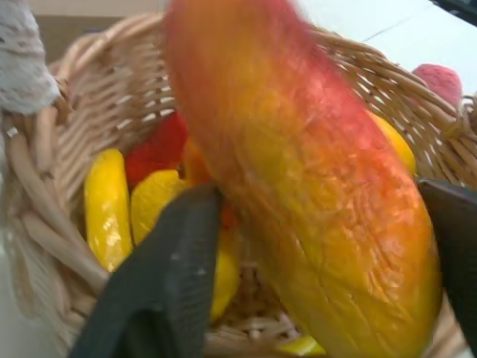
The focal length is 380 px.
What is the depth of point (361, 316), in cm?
7.4
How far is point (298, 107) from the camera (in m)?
0.084
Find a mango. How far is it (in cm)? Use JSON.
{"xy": [309, 194], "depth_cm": 7.8}
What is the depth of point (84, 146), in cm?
18.4
